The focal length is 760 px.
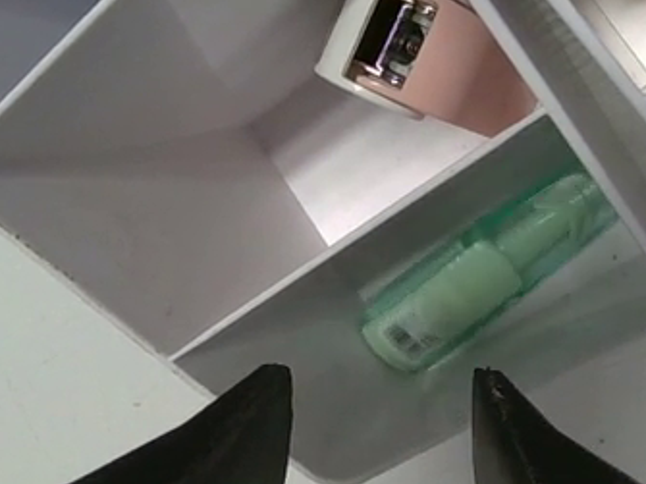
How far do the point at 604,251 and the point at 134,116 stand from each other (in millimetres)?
127

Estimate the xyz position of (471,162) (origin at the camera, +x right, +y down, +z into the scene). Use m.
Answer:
(0.025, -0.013, 0.126)

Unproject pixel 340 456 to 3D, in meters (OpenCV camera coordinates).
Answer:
(0.004, 0.052, 0.181)

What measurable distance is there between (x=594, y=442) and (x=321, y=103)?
13.2 centimetres

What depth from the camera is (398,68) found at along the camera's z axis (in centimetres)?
15.6

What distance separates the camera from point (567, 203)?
194 millimetres

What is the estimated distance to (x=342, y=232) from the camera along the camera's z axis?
235 mm

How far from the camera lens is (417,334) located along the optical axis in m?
0.211

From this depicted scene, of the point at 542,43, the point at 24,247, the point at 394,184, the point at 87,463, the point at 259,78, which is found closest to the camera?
the point at 542,43

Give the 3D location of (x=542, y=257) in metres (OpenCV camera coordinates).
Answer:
(0.060, 0.004, 0.201)

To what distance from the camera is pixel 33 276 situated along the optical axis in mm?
295

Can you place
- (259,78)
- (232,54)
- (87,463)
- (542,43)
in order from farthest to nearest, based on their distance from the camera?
(87,463) → (259,78) → (232,54) → (542,43)

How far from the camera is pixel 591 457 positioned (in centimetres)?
9.3

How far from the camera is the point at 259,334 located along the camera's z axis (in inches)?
7.28

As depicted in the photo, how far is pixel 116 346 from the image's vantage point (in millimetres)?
287

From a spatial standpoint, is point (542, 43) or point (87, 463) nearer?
point (542, 43)

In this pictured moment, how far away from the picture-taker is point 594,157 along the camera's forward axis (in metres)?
0.123

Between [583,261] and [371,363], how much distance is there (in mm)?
67

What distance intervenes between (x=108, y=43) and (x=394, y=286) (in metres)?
0.110

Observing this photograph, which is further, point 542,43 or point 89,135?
point 89,135

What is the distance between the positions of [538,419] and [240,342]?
0.086 meters

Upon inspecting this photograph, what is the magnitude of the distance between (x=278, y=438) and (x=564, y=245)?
0.336ft
